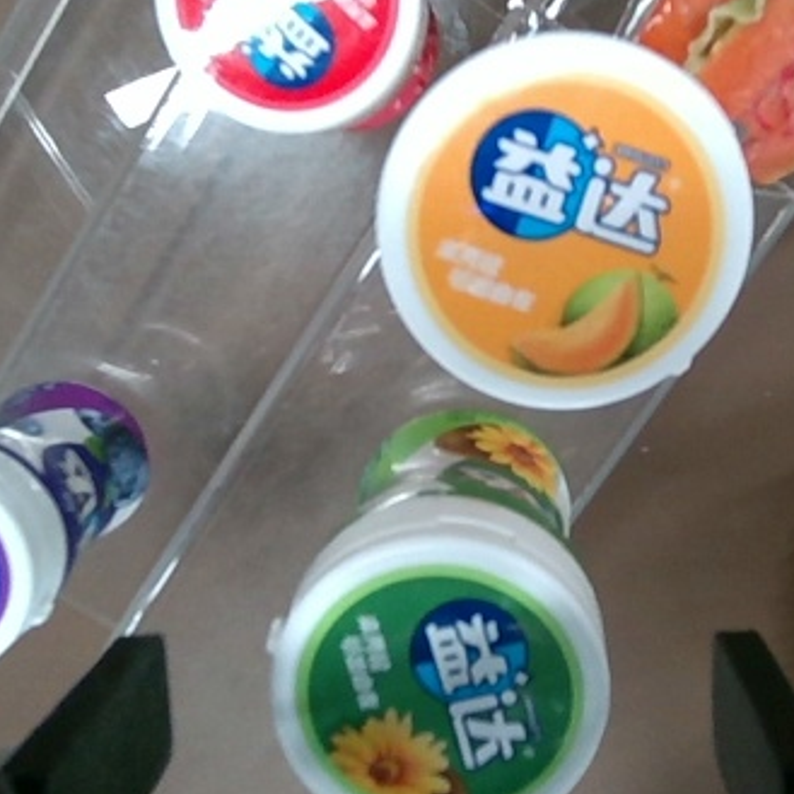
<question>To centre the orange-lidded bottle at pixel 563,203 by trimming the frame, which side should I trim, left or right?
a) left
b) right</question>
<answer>a</answer>
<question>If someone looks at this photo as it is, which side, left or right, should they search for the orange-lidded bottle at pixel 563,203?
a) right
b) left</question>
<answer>a</answer>
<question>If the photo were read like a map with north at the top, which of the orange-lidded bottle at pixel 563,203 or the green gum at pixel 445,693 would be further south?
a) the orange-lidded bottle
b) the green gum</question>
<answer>b</answer>
